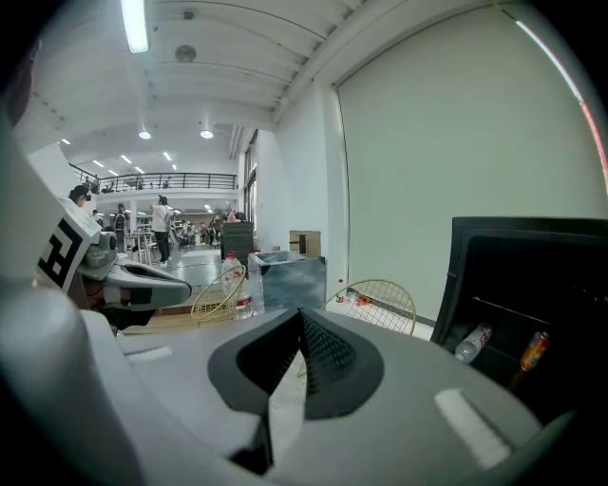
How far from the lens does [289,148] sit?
161.1 centimetres

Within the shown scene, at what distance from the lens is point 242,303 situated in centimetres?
131.0

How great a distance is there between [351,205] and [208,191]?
7011mm

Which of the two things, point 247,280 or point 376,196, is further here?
point 247,280

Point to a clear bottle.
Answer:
(473, 343)

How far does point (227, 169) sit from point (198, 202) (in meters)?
2.051

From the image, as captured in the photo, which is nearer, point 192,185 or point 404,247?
point 404,247

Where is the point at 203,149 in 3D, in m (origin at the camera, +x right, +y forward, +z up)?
(-4.435, 5.094, 3.950)

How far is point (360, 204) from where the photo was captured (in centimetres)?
108.3

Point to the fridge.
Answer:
(532, 284)

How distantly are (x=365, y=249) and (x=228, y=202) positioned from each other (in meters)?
6.842

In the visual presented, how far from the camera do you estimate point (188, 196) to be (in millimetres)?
5475

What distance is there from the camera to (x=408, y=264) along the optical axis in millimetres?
786

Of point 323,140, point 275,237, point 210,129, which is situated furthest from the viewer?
point 210,129

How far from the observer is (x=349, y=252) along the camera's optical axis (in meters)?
1.223

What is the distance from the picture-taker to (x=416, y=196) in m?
0.711

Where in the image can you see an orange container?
(534, 351)

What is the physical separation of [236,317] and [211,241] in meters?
5.136

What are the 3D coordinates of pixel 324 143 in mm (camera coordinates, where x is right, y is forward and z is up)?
(180, 1081, 791)

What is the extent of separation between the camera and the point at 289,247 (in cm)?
173.1
